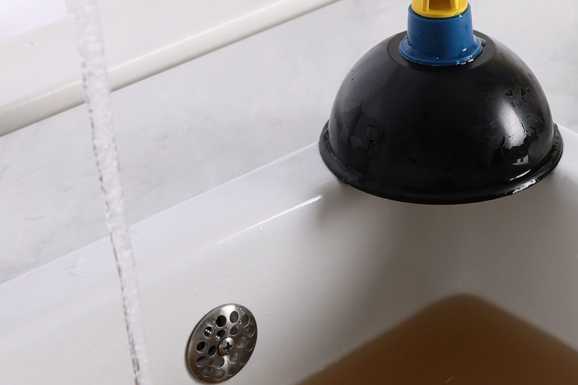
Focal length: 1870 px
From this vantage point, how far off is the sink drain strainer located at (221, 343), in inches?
38.0
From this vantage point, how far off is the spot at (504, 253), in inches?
41.4
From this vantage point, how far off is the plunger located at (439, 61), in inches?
37.8
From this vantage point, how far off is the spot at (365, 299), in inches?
40.7
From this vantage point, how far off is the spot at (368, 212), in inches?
39.9
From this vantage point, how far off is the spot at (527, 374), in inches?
40.2
